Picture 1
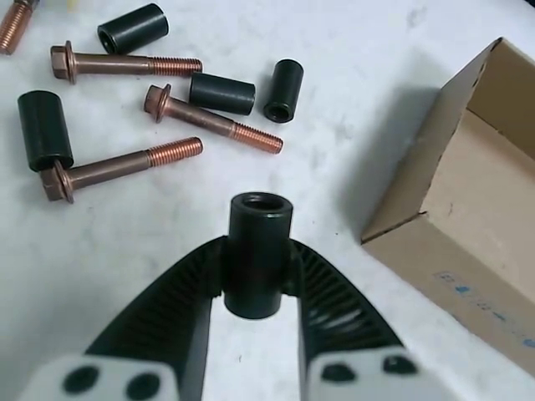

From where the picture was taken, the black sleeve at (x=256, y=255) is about 12 cm away.
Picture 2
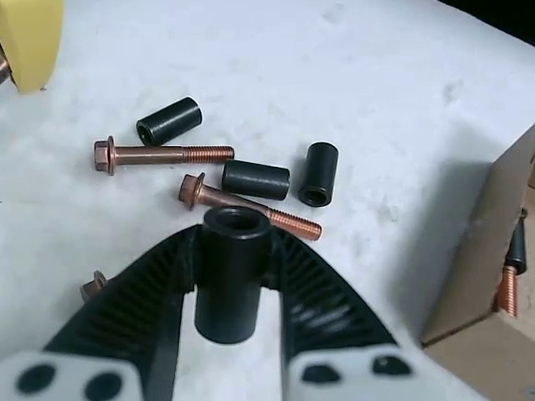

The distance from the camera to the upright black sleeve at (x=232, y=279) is 12 cm.
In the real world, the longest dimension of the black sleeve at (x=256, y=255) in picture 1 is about 4 cm.
